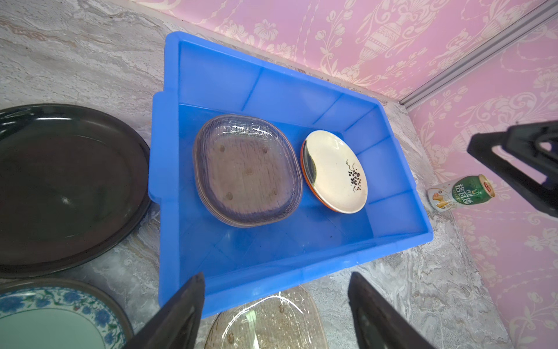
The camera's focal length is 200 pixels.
From the camera's view, to reach the plastic bin at [252, 262], which way must the black plate at [74, 158] travel horizontally? Answer: right
Given the plastic bin at [252, 262], is the teal-patterned plate at [55, 313] left or right of it in the image? Answer: left
To get to the cream flowered plate at [332, 169], must the teal-patterned plate at [55, 313] move right or left in the picture? Answer: right
Compared with the cream flowered plate at [332, 169], is the plastic bin at [252, 262] down or up in the picture? Answer: down
